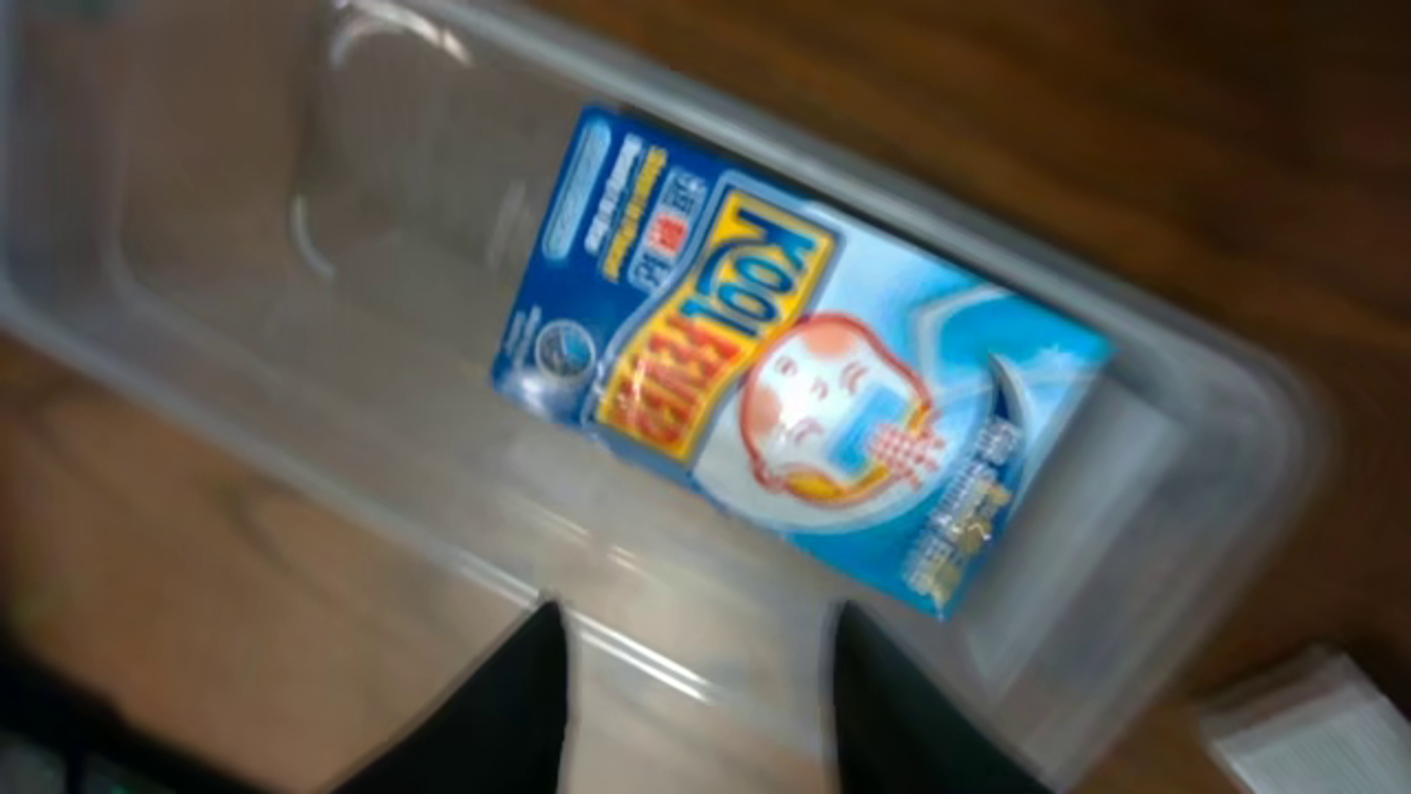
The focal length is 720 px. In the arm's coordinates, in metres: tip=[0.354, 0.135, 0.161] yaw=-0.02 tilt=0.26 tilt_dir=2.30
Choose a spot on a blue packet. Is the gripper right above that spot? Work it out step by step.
Blue packet: pixel (777, 351)
Spot straight below the gripper: (780, 405)
Error right in the image ≈ -0.001 m
Error up in the image ≈ 0.017 m
Image right, in the arm's axes = (cos(yaw), sin(yaw)) = (cos(-0.02), sin(-0.02)) = (1.000, -0.020)
Image up, in the arm's axes = (-sin(yaw), cos(yaw)) = (0.020, 1.000)
Move = error right × image right + error up × image up = -0.001 × (1.000, -0.020) + 0.017 × (0.020, 1.000) = (-0.001, 0.017) m
Target = tip + move = (0.354, 0.135) + (-0.001, 0.017) = (0.353, 0.152) m
Distance to move = √((-0.001)² + 0.017²) = 0.017 m
Lined up (within 0.02 m)? 0.017 < 0.02, so yes
